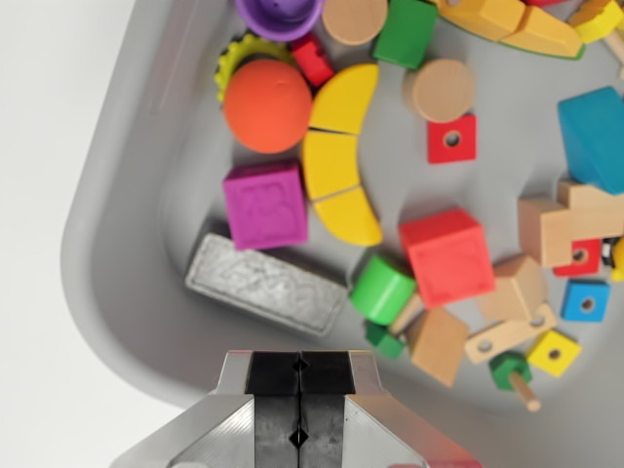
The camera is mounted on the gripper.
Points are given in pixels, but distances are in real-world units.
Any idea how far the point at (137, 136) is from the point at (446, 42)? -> Close to 21.7 cm.
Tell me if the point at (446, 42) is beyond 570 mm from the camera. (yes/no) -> No
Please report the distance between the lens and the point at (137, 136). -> I'd estimate 29.5 cm.
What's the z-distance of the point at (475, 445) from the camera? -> Around 42.2 cm.
